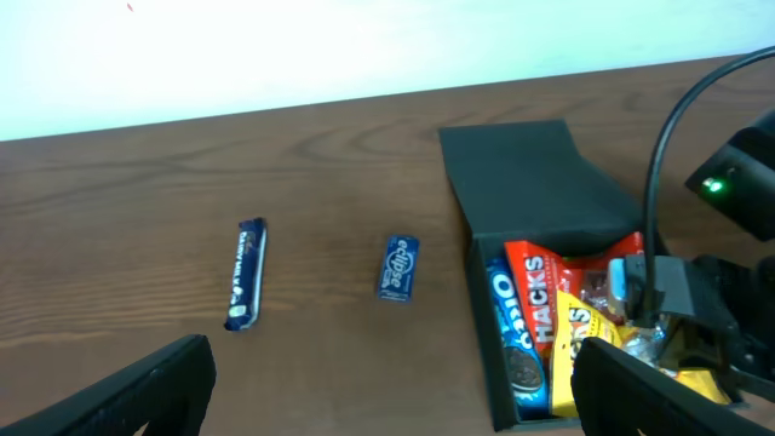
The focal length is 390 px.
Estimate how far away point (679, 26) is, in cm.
66.4
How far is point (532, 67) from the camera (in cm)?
68.7
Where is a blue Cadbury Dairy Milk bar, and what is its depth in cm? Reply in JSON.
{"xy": [400, 262], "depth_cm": 46.7}
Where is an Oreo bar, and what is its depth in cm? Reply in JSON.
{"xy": [251, 246], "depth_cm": 48.5}
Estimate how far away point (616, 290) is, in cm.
30.3
